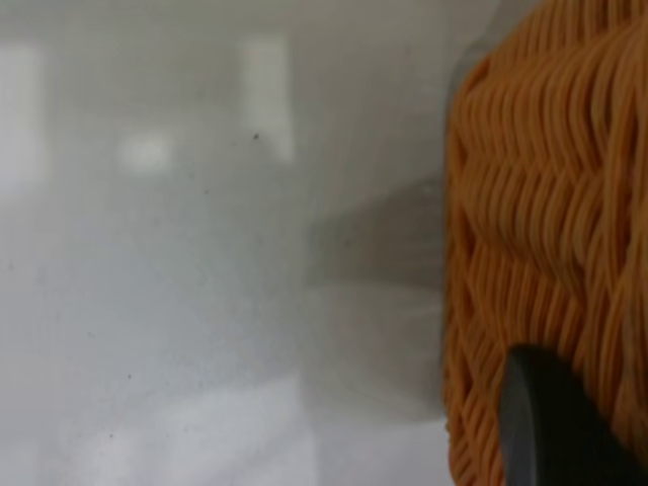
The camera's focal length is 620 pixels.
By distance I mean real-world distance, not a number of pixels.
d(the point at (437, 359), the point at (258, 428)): 6.6 cm
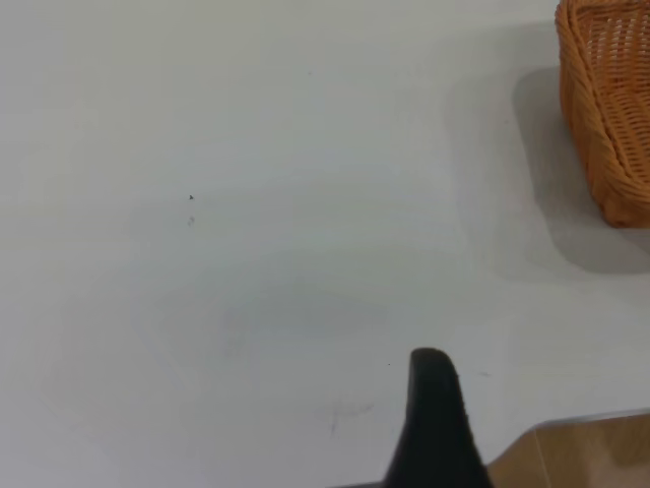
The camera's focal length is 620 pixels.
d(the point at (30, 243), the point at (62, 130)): 10.6 cm
